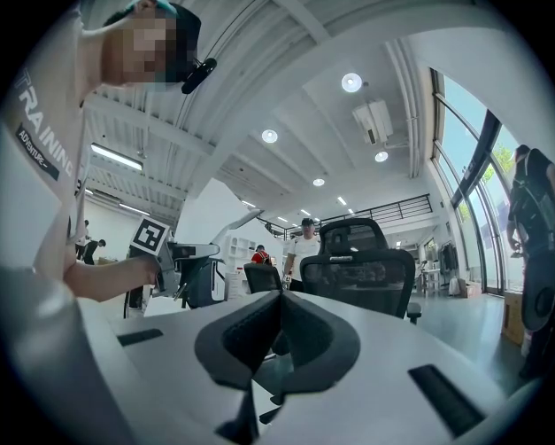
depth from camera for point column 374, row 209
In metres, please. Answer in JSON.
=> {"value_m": 4.75}
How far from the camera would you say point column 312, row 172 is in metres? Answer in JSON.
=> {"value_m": 6.07}
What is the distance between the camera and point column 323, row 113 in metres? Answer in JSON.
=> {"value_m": 3.42}
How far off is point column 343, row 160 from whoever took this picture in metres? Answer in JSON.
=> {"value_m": 5.06}
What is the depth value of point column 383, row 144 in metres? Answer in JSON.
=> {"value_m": 3.58}
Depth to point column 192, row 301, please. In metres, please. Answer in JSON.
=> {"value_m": 1.99}
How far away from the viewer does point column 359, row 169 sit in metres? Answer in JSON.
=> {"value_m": 5.10}
